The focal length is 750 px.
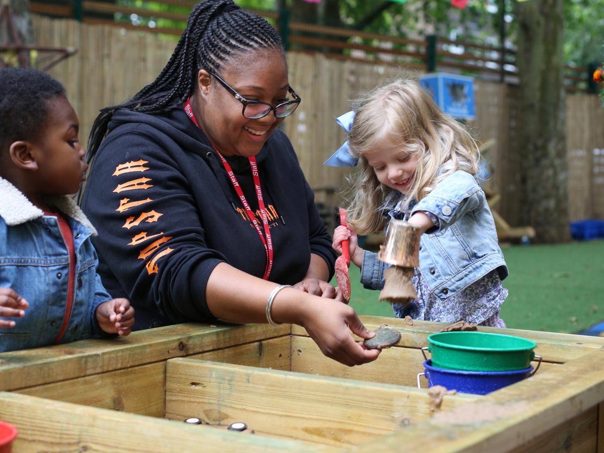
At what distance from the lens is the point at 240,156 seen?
2.46 metres

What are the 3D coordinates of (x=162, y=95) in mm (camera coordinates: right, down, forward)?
(-469, -441, 2520)

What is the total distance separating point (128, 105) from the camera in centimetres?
250

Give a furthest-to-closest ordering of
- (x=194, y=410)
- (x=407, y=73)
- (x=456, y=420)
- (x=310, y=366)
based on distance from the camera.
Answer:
(x=407, y=73) > (x=310, y=366) > (x=194, y=410) > (x=456, y=420)

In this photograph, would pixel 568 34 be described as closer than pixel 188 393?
No

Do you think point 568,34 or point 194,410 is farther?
point 568,34

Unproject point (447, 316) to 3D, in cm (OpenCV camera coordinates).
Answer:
(50, 31, 256)

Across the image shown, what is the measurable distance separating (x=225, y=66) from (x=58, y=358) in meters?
1.09

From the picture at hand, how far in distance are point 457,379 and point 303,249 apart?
0.99 metres

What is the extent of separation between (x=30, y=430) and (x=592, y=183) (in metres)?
14.6

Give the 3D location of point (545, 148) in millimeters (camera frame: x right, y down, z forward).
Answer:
(3983, -1271, 12124)

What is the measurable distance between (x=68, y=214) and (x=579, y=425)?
51.9 inches

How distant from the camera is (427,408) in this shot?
1.49m

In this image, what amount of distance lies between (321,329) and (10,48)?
4.68 metres

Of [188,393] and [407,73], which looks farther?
[407,73]

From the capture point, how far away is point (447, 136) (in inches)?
104

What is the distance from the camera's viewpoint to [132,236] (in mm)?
2067

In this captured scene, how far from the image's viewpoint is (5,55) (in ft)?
18.3

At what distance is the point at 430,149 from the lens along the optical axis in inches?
101

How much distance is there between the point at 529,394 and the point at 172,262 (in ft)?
3.27

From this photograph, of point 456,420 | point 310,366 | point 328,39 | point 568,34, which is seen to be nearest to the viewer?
point 456,420

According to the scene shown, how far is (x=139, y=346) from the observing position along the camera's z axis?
1782 mm

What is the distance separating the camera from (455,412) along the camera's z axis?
125 centimetres
